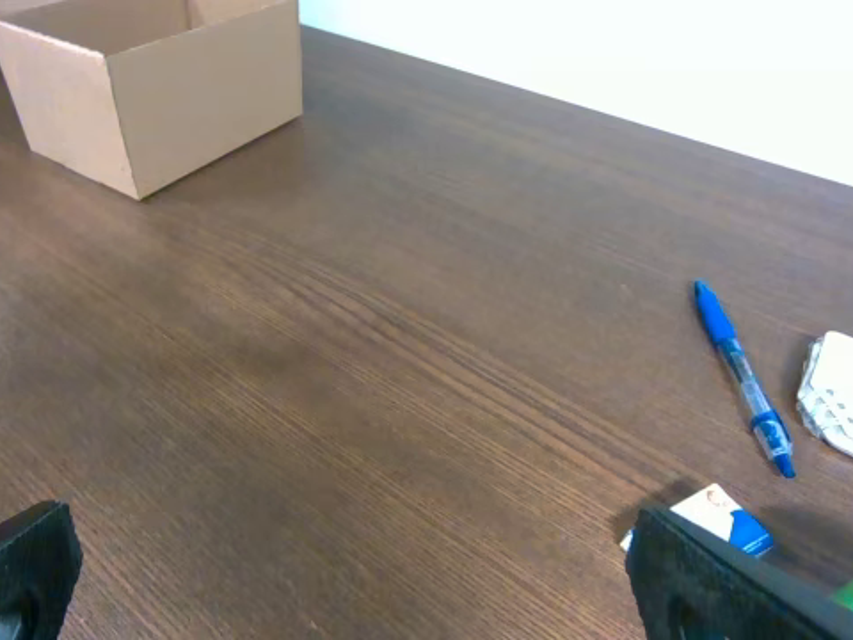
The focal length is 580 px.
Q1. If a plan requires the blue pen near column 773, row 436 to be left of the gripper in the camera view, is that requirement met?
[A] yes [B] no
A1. B

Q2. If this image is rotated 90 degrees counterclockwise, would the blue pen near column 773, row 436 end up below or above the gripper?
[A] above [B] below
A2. A

